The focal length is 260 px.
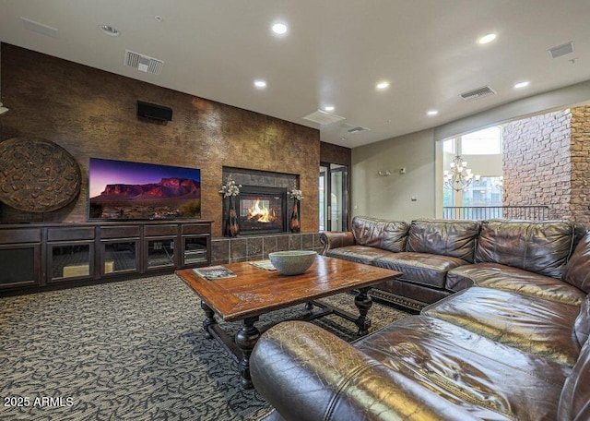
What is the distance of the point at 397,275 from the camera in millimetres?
1979

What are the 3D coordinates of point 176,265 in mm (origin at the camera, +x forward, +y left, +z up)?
(3961, 1814, -840)

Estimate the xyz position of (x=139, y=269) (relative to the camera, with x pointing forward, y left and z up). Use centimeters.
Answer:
(363, 218, -82)

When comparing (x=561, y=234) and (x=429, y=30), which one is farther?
(x=429, y=30)

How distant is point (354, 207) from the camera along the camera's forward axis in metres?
8.08

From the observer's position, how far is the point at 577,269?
187 cm

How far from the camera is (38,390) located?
55.7 inches

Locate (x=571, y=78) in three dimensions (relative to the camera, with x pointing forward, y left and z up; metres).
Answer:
(3.88, -4.15, 1.97)

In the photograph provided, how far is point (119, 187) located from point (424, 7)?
14.4 ft

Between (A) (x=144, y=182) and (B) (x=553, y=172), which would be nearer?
(A) (x=144, y=182)

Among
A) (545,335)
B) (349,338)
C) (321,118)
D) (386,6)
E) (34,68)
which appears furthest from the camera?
(321,118)

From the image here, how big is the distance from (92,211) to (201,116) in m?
2.30

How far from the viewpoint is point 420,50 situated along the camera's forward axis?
10.7 ft

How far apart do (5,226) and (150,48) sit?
8.63ft

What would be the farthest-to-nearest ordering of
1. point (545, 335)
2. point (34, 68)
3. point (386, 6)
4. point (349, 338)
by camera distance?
point (34, 68)
point (386, 6)
point (349, 338)
point (545, 335)

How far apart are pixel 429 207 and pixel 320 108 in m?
3.54

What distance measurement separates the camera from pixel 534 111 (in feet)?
14.7

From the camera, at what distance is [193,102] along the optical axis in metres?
4.57

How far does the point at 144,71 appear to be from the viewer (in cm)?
378

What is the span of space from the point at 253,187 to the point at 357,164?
401 cm

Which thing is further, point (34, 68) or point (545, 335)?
point (34, 68)

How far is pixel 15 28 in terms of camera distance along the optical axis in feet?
9.61

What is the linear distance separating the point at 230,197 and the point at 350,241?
2447 mm
